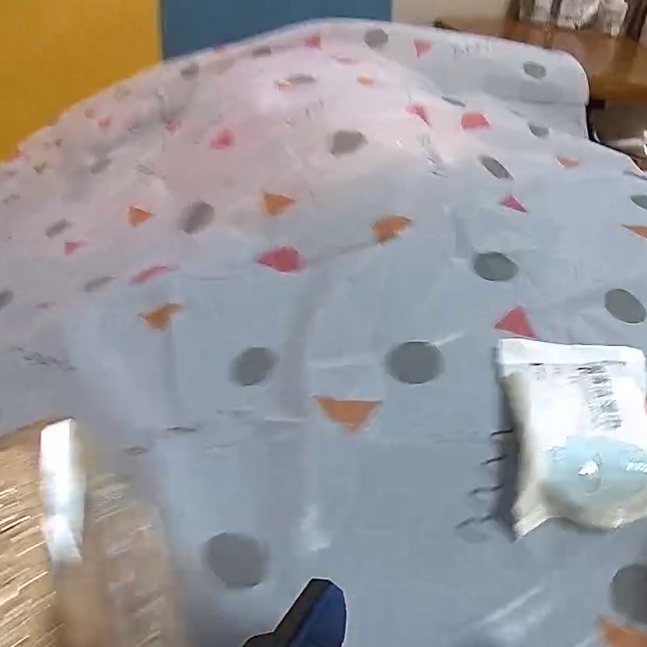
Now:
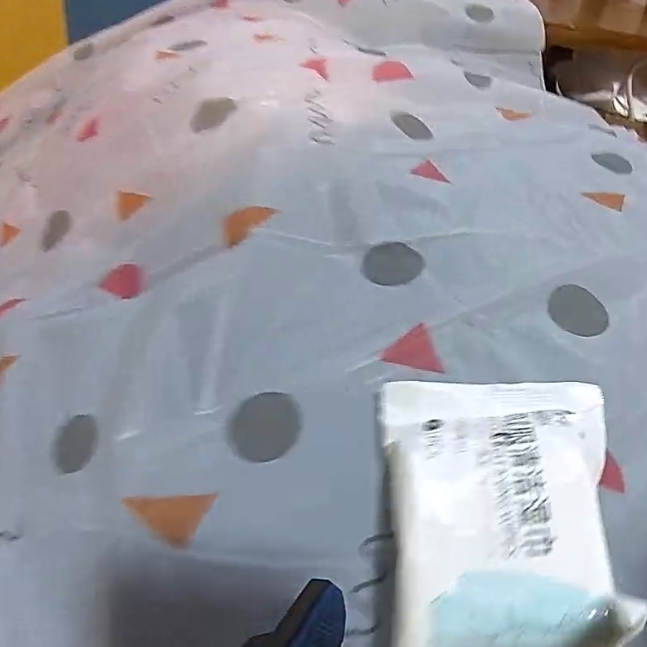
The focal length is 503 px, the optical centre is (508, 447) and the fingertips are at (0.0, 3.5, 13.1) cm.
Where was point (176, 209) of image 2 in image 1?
[326, 212]
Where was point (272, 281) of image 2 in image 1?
[412, 270]
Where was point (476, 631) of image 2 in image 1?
[574, 470]
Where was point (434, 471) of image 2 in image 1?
[541, 386]
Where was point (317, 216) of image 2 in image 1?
[443, 229]
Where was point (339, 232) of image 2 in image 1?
[458, 241]
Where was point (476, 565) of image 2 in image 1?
[575, 432]
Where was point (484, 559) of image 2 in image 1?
[579, 430]
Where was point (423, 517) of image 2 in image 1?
[537, 408]
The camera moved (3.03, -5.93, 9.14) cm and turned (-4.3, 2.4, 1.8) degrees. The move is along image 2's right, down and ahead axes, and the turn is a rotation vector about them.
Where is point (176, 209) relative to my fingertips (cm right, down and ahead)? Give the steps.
Same point in image 1: (326, 212)
Lens distortion: too large to triangulate
Depth ~ 20.5 cm
Right of the camera ~ -17.9 cm
Down from the camera ~ -12.9 cm
Offset = (right, down, depth) - fingertips = (-17.9, -12.9, 20.5) - (0.0, 3.5, 13.1) = (-17.9, -16.4, 7.4) cm
Would the fingertips close on that exact spot? no
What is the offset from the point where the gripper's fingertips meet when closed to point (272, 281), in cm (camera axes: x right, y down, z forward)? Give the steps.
Same point in image 1: (412, 270)
Lens distortion: too large to triangulate
Depth ~ 20.4 cm
Right of the camera ~ -10.8 cm
Down from the camera ~ -7.6 cm
Offset = (right, down, depth) - fingertips = (-10.8, -7.6, 20.4) - (0.0, 3.5, 13.1) = (-10.8, -11.1, 7.3) cm
Would the fingertips close on that exact spot? no
